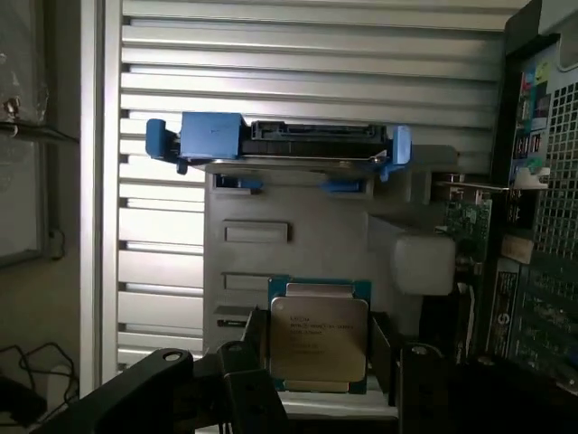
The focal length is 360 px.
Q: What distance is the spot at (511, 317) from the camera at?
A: 30 centimeters.
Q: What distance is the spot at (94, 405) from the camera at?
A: 8 centimeters.
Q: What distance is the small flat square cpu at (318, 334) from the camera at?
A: 14 centimeters.
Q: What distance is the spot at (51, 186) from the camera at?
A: 116 centimeters.
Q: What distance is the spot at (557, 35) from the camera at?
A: 24 centimeters.
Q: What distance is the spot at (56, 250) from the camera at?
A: 117 centimeters.
